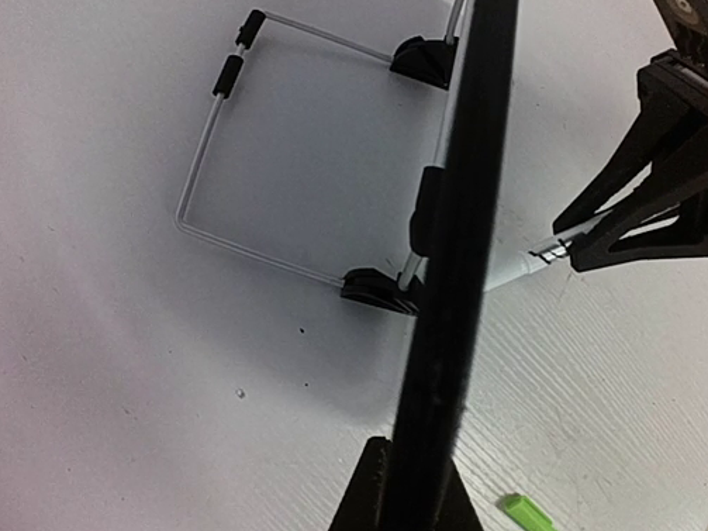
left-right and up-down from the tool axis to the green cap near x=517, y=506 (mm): right 61, then down 171
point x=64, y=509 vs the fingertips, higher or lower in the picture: lower
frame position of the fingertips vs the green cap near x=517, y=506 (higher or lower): higher
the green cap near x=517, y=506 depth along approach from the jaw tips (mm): 78
